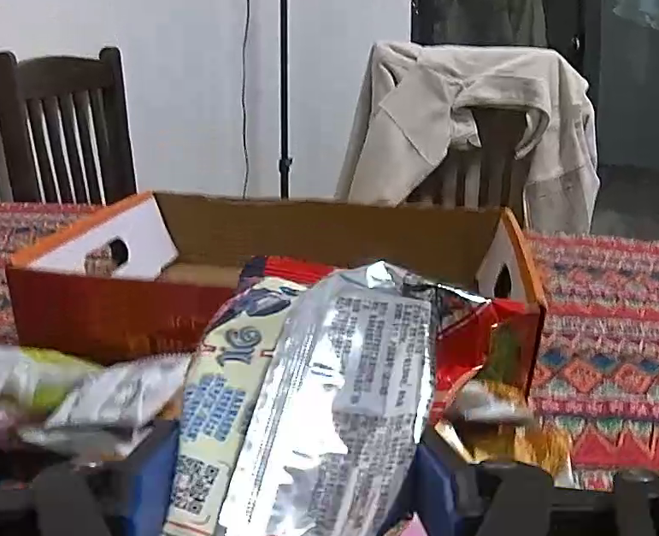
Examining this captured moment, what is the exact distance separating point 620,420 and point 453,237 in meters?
0.24

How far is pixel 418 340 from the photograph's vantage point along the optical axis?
13.8 cm

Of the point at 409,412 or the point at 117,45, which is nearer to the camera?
the point at 409,412

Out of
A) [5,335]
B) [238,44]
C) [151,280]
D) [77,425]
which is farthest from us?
[238,44]

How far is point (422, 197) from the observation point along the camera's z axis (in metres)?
1.41

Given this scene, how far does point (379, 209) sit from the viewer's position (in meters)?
0.55

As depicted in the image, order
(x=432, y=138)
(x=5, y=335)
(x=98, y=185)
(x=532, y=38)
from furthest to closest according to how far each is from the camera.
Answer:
(x=532, y=38), (x=432, y=138), (x=98, y=185), (x=5, y=335)

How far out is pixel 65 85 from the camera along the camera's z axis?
1073mm

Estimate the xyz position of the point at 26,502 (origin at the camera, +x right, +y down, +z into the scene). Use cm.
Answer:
(-4.4, 3.4, 8.1)

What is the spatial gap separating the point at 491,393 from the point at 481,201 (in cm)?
114.3

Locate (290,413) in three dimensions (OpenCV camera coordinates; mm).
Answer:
(-8, 29, 123)

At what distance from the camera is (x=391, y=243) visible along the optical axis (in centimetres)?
55.7

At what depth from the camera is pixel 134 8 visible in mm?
1326

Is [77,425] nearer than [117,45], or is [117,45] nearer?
[77,425]

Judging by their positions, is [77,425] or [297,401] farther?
[77,425]

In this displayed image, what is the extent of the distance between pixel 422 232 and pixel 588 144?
2.998 feet

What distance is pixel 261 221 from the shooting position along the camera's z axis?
1.903 feet

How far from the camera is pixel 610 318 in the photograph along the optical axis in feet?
1.59

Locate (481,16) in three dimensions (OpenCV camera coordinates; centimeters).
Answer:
(53.0, -86.4, 202.5)

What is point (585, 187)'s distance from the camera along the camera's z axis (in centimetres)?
127.6

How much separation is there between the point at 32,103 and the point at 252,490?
1052mm

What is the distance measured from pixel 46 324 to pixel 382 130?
1.05m

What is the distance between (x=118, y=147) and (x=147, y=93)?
231 millimetres
